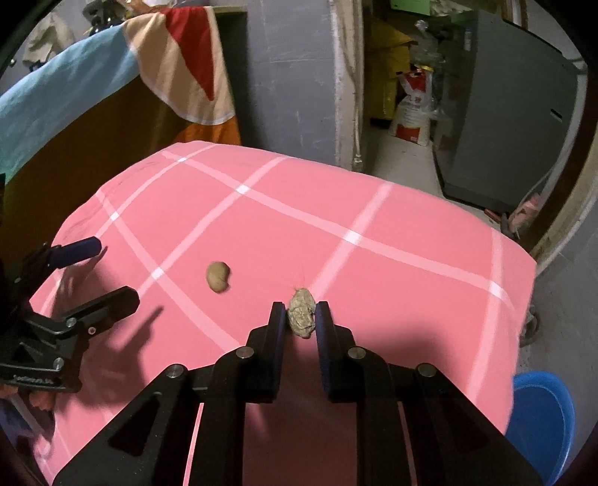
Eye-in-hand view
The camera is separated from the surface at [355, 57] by 354 mm.
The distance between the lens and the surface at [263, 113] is 540 mm.
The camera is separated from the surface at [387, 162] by 1044 mm.
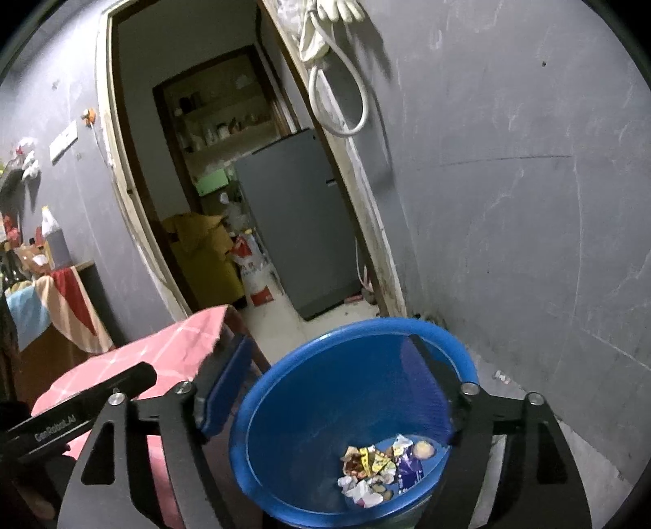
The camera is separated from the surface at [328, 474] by 309 mm.
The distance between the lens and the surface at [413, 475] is 287 mm.
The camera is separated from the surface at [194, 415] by 67 mm.
